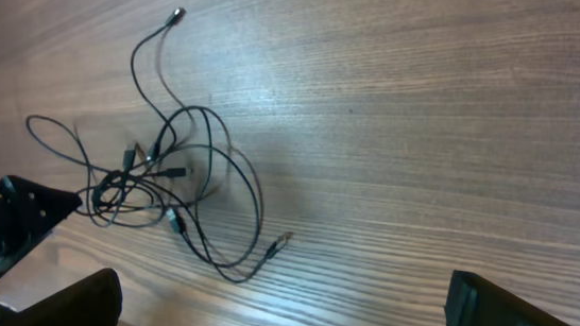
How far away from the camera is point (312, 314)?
37.4 cm

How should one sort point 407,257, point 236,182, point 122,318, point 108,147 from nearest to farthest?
1. point 407,257
2. point 236,182
3. point 108,147
4. point 122,318

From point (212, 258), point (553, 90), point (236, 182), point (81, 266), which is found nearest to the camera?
point (553, 90)

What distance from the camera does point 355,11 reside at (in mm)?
311

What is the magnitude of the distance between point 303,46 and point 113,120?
318 millimetres

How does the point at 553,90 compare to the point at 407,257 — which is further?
the point at 407,257

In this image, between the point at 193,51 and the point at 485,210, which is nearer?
the point at 485,210

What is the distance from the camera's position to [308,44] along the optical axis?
0.337m

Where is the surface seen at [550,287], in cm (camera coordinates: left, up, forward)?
(-20.2, -9.6, 26.4)

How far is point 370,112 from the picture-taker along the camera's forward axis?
0.316m

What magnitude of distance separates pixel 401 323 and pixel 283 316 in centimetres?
13.4

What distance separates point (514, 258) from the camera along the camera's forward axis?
273 mm

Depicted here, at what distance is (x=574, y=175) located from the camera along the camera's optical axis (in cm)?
24.8

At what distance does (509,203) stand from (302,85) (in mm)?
209

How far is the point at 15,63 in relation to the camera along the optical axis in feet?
2.025

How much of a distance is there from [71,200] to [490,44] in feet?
1.379

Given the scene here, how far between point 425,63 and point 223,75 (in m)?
0.216

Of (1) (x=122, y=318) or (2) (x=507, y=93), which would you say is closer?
(2) (x=507, y=93)

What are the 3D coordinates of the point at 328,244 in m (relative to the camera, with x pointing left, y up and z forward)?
(-0.040, -0.084, 0.354)

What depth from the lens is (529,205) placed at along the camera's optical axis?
264 mm

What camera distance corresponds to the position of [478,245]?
11.23 inches

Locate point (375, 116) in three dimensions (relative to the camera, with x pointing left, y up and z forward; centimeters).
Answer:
(-7.8, 4.3, 31.4)

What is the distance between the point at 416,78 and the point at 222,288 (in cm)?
33.3
